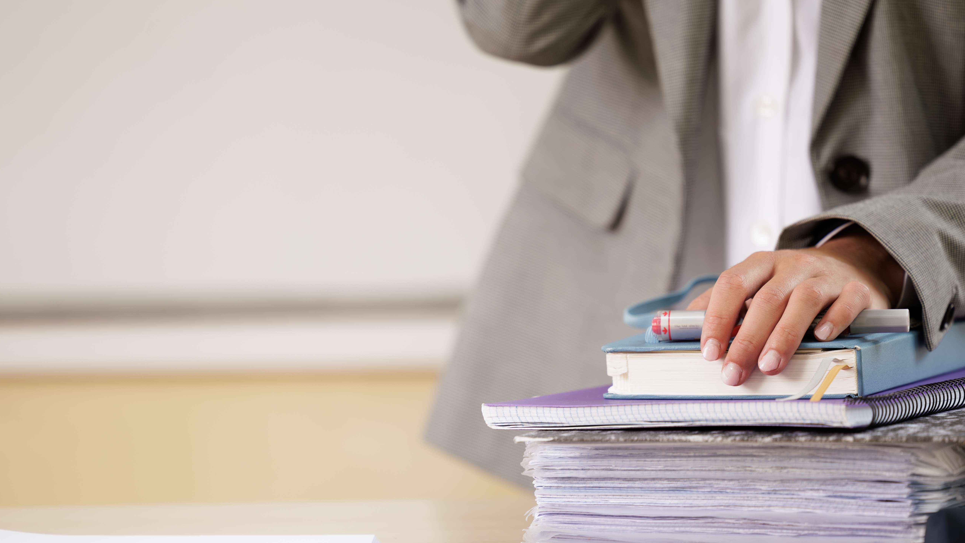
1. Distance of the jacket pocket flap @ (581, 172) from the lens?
136.6 centimeters.
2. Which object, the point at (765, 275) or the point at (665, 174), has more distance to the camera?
The point at (665, 174).
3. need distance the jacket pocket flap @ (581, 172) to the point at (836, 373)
60.6 centimeters.
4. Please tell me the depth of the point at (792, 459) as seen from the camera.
80.0 centimeters.
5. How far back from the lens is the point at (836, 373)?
79.2 centimeters.
